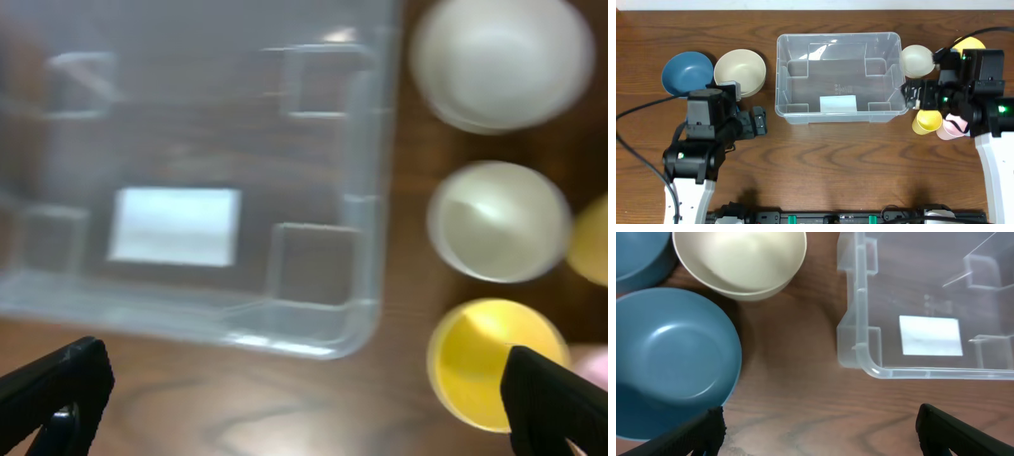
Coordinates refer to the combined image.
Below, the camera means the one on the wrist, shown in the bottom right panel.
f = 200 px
> Do I correct left or right to get aligned with the blue bowl at x=666, y=362?
A) left
B) right
A)
> How much further along its pointing direction must the tool tip go to reach the level of the blue bowl at x=666, y=362?
A) 16.2 cm
B) 5.8 cm
C) 27.1 cm
D) 9.6 cm
A)
